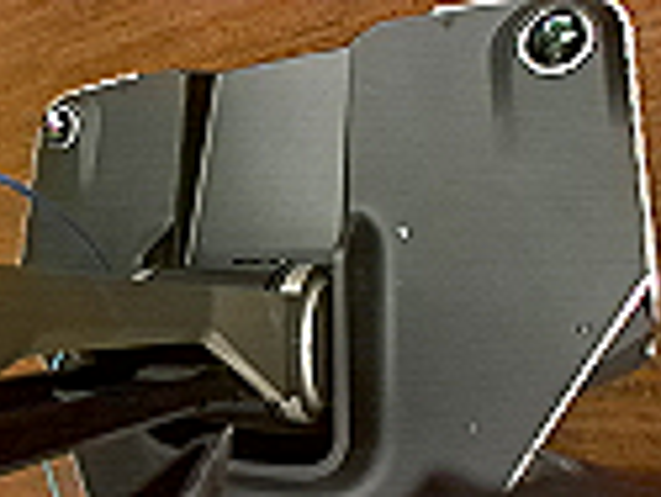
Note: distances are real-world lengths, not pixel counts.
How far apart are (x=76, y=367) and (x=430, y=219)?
0.289 metres

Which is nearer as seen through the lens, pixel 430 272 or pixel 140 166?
pixel 430 272

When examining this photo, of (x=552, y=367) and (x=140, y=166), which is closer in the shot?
(x=552, y=367)

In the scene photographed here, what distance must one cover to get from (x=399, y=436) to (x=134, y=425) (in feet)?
0.731

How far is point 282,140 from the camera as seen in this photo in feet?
1.687

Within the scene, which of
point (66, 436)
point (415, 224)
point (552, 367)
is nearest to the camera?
point (66, 436)

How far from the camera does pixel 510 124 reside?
16.09 inches

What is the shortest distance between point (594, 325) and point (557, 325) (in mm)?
25

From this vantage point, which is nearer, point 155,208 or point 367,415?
point 367,415

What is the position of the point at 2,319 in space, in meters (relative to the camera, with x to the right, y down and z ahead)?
(-0.116, 0.025, 0.163)

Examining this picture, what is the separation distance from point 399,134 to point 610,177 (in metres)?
0.170

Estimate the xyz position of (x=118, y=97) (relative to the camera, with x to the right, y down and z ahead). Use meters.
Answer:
(-0.250, -0.179, 0.553)

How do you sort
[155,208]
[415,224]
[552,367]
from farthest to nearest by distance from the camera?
[155,208] → [415,224] → [552,367]

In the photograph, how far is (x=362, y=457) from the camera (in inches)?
15.10

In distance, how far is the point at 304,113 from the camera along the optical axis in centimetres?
51.3

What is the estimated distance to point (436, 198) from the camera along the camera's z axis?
41.5 centimetres

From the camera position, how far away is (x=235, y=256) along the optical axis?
1.624ft

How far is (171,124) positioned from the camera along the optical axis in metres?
0.520

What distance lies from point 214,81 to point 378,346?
0.367 metres

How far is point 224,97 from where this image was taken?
0.553 m

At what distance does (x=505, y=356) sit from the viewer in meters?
0.378

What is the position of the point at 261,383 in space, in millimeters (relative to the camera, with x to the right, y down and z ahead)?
(-45, 89, 312)

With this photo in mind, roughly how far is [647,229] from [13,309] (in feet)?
1.317
